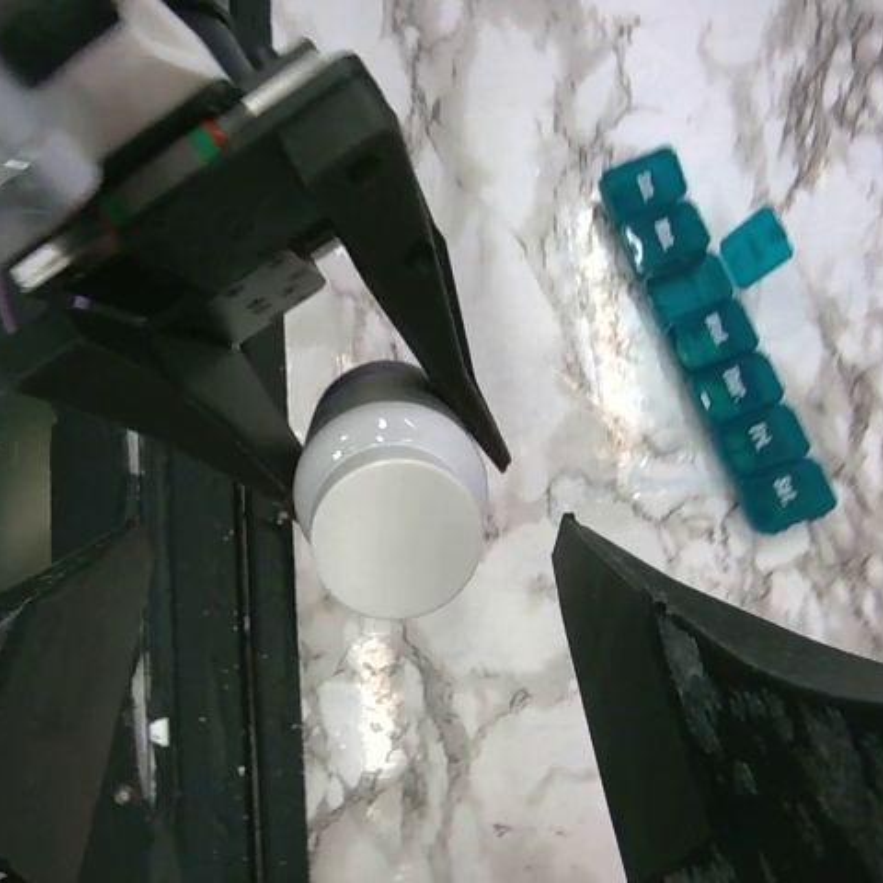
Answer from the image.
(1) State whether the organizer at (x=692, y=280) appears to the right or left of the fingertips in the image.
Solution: Right
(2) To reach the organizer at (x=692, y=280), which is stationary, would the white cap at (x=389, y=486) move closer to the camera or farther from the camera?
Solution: Farther
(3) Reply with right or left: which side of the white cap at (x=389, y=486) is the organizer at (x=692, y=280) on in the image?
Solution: Right
